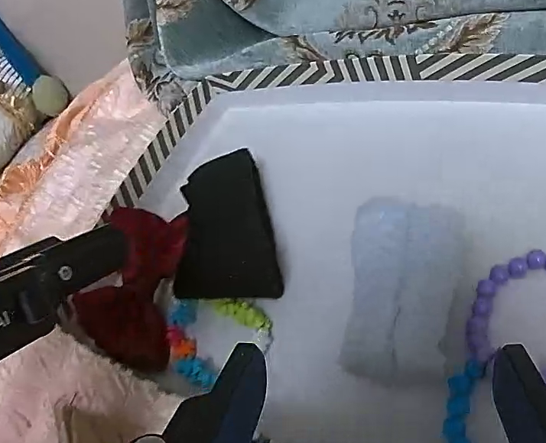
Input: What distance is there between the surface at (370, 393) and the surface at (147, 141)? Use m.
Output: 0.335 metres.
Input: how about the surface at (309, 235), is it farther than 0.5 metres from the camera
Output: No.
Input: Find the real distance, not the image one, between the surface at (309, 235) and the surface at (516, 135). Use m.
Output: 0.130 metres.
Input: The surface at (147, 141) — depth? Use m.
Output: 0.441 metres.
Input: I'm trying to figure out if the surface at (370, 393) or the surface at (70, 205) is closer to the camera. Which?
Output: The surface at (370, 393).
